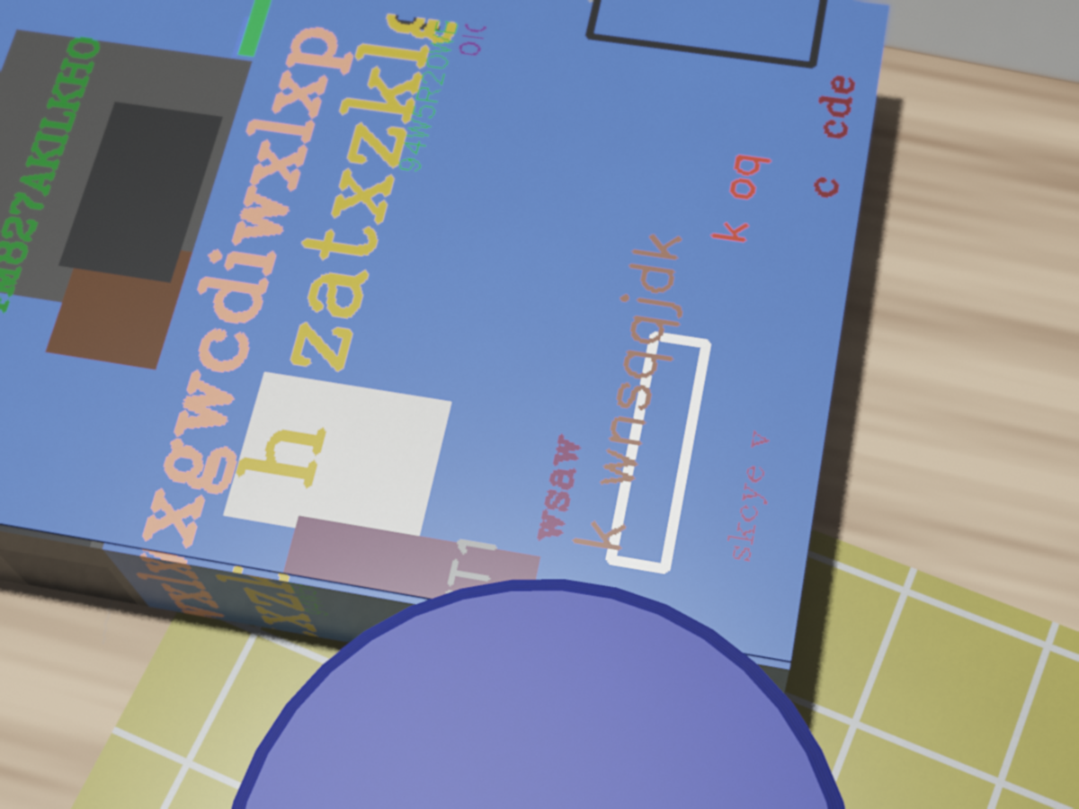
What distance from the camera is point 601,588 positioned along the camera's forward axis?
19.3 centimetres

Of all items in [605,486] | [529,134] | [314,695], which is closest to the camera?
[314,695]

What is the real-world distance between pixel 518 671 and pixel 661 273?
0.122 metres

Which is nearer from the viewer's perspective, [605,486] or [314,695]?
[314,695]

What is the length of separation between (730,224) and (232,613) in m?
0.104

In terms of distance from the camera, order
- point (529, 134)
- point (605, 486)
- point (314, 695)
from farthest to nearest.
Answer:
point (529, 134) → point (605, 486) → point (314, 695)

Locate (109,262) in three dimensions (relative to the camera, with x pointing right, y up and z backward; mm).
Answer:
(-71, 23, -306)

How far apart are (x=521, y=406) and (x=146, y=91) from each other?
0.089 metres

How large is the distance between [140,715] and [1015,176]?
0.180 metres

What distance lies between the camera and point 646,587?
0.278 m

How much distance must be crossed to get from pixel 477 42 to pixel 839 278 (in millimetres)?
76

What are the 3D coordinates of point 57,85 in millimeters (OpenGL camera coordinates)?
(-83, 55, -322)

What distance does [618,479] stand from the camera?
0.285 metres

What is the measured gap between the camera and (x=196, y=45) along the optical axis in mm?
323

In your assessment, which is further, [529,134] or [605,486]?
[529,134]

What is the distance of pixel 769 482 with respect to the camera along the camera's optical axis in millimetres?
283

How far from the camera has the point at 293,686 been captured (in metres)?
0.305

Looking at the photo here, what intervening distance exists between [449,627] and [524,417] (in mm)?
102

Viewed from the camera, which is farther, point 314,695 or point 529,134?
point 529,134

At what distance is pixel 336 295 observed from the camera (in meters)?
0.301

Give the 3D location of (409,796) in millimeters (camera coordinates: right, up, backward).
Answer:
(-13, -39, -184)

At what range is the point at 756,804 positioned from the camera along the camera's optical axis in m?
0.182

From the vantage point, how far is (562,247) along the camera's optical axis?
0.302 metres
